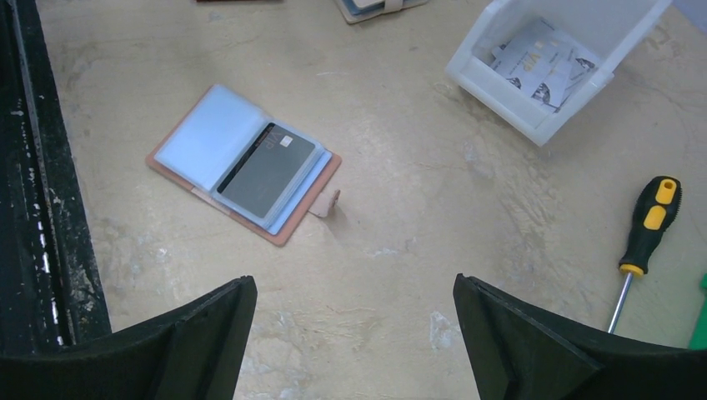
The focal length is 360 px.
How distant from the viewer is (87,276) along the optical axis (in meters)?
0.31

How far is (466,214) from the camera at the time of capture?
339 mm

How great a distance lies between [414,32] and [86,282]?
1.363 feet

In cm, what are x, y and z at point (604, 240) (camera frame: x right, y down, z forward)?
(22.7, 3.4, 33.4)

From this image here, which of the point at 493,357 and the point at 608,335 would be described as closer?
the point at 608,335

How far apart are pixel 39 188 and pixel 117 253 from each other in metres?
0.10

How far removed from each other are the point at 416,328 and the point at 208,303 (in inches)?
9.06

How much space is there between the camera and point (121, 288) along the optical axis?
307mm

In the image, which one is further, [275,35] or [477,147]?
[275,35]

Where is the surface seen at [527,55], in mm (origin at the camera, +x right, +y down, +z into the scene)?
(183, -163, 393)

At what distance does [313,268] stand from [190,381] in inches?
8.93

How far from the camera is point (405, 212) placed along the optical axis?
338 millimetres

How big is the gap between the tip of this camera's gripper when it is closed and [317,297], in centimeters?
17.1

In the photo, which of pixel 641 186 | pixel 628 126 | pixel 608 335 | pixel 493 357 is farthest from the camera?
pixel 628 126

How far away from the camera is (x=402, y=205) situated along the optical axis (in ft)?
1.12

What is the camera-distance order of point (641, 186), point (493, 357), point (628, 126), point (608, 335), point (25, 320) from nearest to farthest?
point (608, 335), point (493, 357), point (25, 320), point (641, 186), point (628, 126)

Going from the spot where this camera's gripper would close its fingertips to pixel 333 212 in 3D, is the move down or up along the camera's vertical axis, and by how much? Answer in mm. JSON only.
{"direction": "up", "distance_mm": 28}

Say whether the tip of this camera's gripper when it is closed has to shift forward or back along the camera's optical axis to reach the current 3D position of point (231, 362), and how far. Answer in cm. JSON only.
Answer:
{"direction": "back", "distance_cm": 2.8}

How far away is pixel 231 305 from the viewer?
119 millimetres

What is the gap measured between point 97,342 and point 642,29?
1.451ft

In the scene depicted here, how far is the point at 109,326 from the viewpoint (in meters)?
0.30

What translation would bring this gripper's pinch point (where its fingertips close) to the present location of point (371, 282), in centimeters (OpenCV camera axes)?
(1.2, 3.2, 16.8)

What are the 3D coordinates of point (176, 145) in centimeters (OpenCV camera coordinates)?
(-17.1, -5.5, 33.6)

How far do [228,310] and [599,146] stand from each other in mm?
397

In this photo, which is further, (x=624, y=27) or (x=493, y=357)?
(x=624, y=27)

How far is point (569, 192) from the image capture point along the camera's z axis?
0.35 metres

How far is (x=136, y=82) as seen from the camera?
381 mm
